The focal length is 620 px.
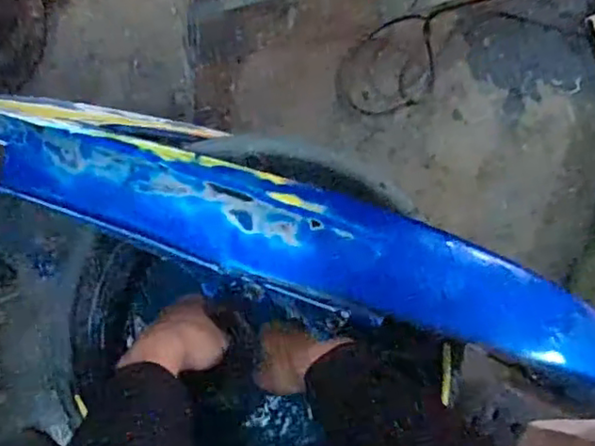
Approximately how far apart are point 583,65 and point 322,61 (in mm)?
371

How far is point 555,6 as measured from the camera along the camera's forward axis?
2.986 ft

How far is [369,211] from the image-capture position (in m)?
0.516

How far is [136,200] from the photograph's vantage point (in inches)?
20.24

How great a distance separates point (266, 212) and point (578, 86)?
23.78 inches

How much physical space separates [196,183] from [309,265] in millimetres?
114

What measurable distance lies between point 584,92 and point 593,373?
19.74 inches

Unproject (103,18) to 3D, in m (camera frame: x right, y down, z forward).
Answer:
(-0.272, -0.285, 0.866)

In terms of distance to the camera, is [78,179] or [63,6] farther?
[63,6]

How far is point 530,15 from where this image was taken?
0.898m

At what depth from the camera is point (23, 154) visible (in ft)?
1.741

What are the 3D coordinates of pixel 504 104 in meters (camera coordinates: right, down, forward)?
(0.284, -0.162, 0.901)

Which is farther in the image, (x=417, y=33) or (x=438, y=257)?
(x=417, y=33)

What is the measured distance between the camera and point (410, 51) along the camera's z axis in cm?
88.1

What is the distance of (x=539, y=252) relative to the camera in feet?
2.814

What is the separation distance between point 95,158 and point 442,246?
0.978 ft

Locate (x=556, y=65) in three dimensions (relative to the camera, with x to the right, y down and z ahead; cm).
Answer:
(35.6, -21.6, 90.7)

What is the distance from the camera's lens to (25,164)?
0.530 metres

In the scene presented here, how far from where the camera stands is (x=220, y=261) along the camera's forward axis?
0.495 m

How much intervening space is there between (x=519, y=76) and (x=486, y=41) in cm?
6.7

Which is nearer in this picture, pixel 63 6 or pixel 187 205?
pixel 187 205
